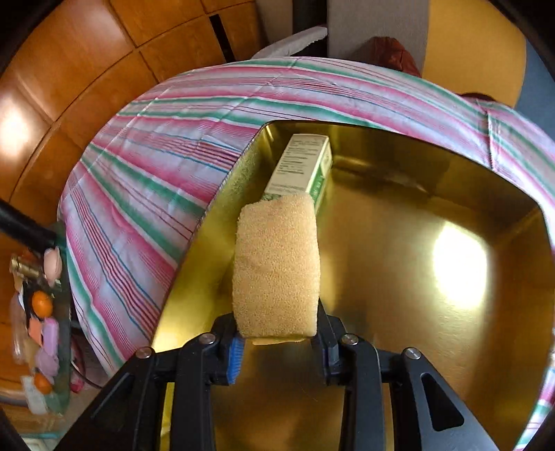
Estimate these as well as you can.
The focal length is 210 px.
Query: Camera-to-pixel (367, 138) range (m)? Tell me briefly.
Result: That's 0.140 meters.
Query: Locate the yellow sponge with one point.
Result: (275, 267)
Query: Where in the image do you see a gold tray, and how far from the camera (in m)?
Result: (433, 347), 0.109 meters
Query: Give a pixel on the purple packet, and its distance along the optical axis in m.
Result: I don't see any purple packet in this image.
